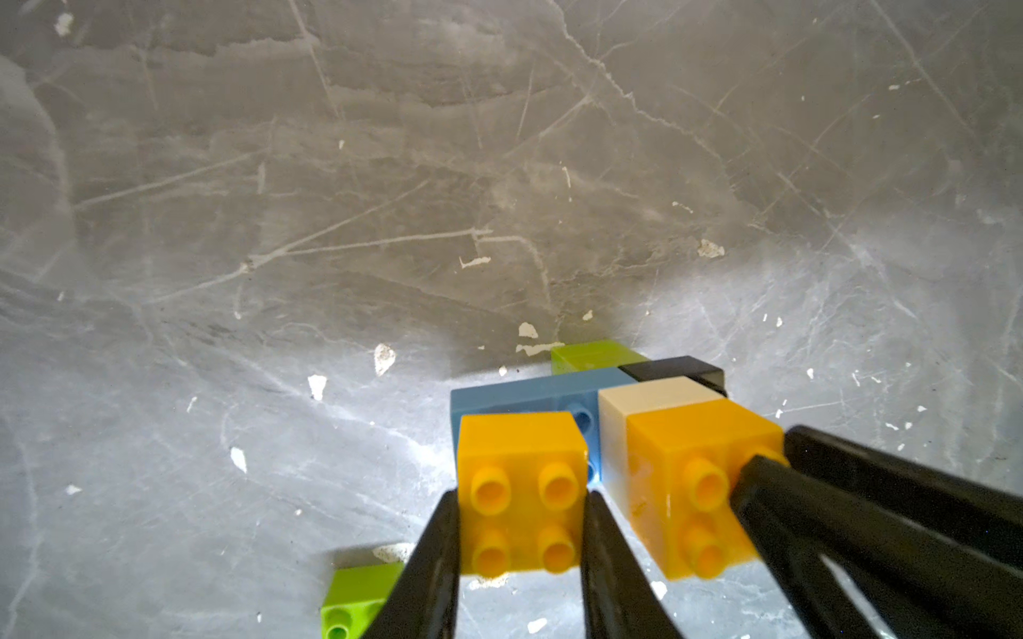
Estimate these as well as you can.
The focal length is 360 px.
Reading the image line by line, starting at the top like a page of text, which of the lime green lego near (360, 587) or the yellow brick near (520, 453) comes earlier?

the yellow brick

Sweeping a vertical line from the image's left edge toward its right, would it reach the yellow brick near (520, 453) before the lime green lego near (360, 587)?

no

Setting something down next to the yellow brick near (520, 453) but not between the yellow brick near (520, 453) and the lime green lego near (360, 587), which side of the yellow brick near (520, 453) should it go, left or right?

right

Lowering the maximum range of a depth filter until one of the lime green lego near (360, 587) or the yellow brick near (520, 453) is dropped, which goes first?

the lime green lego

